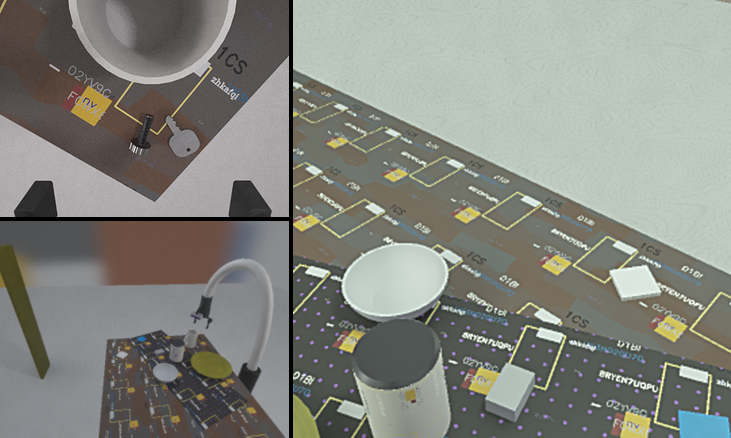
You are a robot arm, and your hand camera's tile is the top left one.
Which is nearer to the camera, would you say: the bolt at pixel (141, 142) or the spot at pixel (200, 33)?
The nearer one is the spot at pixel (200, 33).

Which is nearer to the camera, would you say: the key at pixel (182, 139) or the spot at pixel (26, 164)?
The nearer one is the key at pixel (182, 139).

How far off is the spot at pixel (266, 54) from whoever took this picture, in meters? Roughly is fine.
Somewhere near 0.20 meters.

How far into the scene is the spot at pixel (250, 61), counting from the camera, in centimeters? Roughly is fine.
Around 20 centimeters.

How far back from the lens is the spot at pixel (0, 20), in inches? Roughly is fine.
Maybe 7 inches.

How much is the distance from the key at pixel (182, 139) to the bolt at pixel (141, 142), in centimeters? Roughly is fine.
Roughly 4 centimeters.

